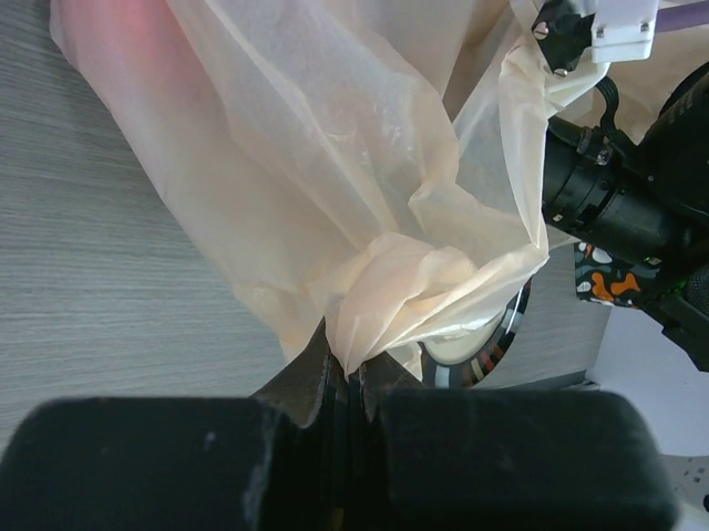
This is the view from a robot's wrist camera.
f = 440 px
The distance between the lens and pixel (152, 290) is 295 mm.
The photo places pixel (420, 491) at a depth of 29 mm.
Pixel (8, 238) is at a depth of 240 mm.
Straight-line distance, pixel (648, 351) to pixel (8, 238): 962 mm.
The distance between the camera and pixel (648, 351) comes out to 817 mm.
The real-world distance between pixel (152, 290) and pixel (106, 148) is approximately 95 mm.
